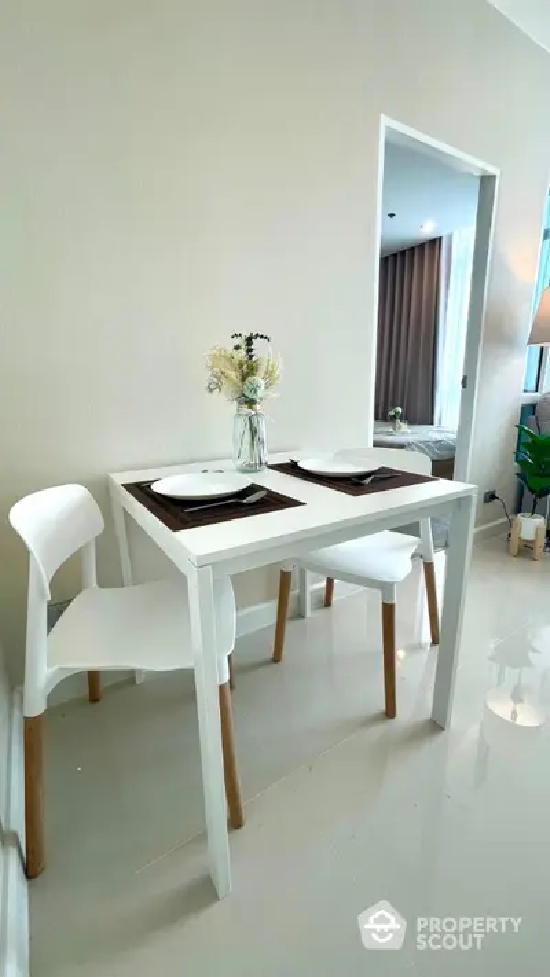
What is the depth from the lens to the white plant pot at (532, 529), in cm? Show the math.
Edge pixels: (520, 528), (545, 528)
Real size across the line of sight ≈ 14.8 cm
Apparent size = 545 − 520 = 25 px
Focal length ≈ 450 px
Distance from the camera = focal length × real size ÷ apparent size = 450 × 14.8 ÷ 25 = 266.4 cm
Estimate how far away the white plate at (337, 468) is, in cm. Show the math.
Edge pixels: (295, 463), (378, 468)
Real size across the line of sight ≈ 25.1 cm
Apparent size = √((378 − 295)² + (468 − 463)²) = 83 px
Distance from the camera = focal length × real size ÷ apparent size = 450 × 25.1 ÷ 83 = 136.1 cm
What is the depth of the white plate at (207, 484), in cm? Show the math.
Edge pixels: (151, 490), (251, 482)
Real size across the line of sight ≈ 26.9 cm
Apparent size = √((251 − 151)² + (490 − 482)²) = 100 px
Distance from the camera = focal length × real size ÷ apparent size = 450 × 26.9 ÷ 100 = 121.0 cm
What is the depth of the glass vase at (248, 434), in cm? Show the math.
Edge pixels: (247, 406), (250, 472)
Real size across the line of sight ≈ 20.7 cm
Apparent size = √((250 − 247)² + (472 − 406)²) = 66 px
Distance from the camera = focal length × real size ÷ apparent size = 450 × 20.7 ÷ 66 = 141.1 cm
